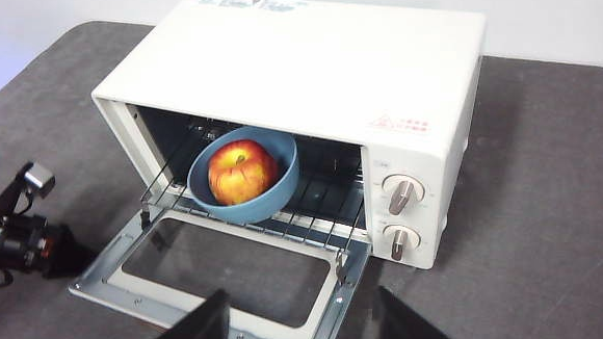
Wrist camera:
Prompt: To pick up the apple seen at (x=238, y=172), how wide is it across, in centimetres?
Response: 7 cm

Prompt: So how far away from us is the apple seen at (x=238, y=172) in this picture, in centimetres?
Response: 46 cm

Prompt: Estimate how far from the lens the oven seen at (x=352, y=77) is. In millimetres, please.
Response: 436 mm

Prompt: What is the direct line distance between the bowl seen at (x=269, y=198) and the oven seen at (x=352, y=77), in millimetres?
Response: 137 mm

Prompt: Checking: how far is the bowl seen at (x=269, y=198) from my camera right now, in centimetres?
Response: 44 cm

